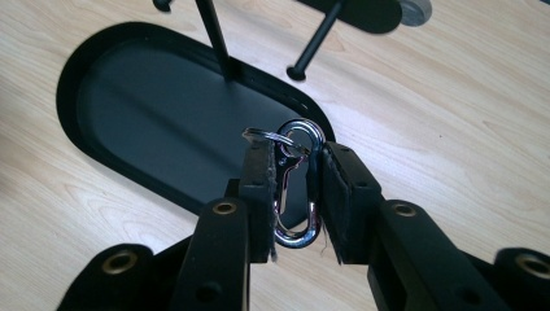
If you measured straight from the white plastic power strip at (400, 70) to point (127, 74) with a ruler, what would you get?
I don't see the white plastic power strip anywhere in the frame.
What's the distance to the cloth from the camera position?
I can't spot any cloth.
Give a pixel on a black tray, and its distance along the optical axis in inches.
(130, 110), 12.1 in
